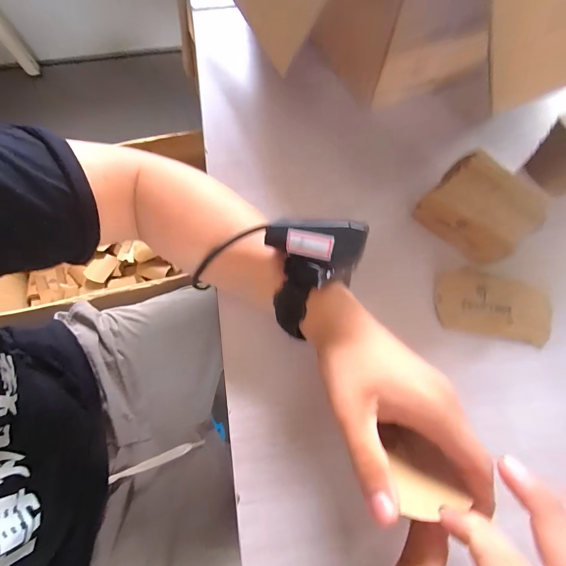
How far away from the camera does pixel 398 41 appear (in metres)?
0.308

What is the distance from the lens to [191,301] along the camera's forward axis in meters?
0.482

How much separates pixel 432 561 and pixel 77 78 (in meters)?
2.306

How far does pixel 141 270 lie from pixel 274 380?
0.635 m

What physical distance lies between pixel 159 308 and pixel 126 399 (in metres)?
0.143

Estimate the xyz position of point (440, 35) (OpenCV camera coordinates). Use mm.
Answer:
(172, -270, 312)

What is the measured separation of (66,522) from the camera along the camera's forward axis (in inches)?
13.72

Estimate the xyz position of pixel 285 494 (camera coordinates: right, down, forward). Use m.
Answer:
(0.002, 0.175, 0.237)

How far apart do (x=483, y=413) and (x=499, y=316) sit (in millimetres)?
95

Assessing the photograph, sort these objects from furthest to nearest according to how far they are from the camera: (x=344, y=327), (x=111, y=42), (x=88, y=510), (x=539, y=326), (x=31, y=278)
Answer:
(x=111, y=42)
(x=31, y=278)
(x=88, y=510)
(x=539, y=326)
(x=344, y=327)

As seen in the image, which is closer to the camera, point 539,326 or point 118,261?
point 539,326

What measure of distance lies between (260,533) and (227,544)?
225 millimetres

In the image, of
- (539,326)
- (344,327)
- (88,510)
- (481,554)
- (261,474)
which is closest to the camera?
(481,554)

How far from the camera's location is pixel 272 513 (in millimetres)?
232

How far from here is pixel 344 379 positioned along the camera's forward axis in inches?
7.53

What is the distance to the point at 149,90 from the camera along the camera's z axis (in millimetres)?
1694

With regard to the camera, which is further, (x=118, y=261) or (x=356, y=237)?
(x=118, y=261)

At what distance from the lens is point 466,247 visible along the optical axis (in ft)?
0.933

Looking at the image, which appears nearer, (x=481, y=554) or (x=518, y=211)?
(x=481, y=554)

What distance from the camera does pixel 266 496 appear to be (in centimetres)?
23.6

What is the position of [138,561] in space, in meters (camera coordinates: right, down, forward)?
(-0.181, 0.351, 0.360)

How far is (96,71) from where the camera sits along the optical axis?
5.197ft

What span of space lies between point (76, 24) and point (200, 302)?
1.758 m
